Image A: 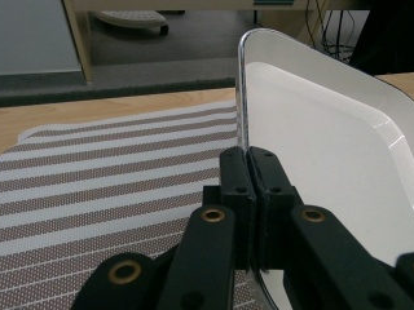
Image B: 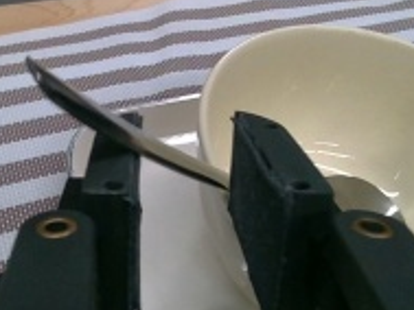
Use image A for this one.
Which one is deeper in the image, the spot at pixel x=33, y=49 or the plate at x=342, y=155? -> spot at pixel x=33, y=49
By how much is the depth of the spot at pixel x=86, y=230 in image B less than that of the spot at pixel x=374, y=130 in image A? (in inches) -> 6.4
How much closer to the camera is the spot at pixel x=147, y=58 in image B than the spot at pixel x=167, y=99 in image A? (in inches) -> 4.0
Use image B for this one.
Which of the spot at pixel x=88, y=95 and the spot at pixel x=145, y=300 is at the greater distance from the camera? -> spot at pixel x=88, y=95
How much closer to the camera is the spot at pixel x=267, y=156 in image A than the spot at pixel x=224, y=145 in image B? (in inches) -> 2.6
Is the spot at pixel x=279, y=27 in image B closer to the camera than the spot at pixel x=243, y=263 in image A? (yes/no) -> No
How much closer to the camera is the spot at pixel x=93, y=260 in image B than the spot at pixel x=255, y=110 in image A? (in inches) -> 4.9
